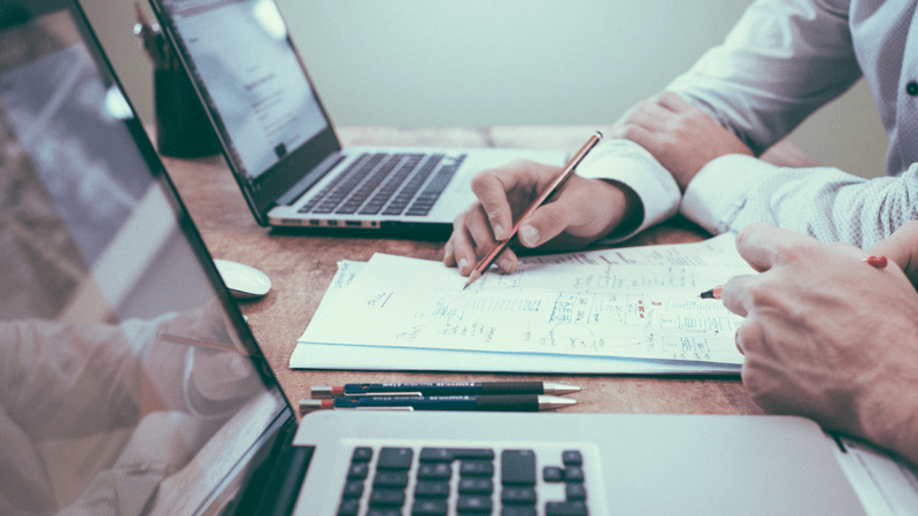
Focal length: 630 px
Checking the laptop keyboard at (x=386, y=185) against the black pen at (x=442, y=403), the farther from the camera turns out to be the laptop keyboard.
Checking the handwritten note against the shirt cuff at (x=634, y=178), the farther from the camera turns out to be the shirt cuff.
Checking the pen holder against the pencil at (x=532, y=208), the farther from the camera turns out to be the pen holder.
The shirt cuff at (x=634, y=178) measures 2.9 inches across.
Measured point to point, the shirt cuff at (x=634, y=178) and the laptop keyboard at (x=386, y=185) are 7.5 inches apart.
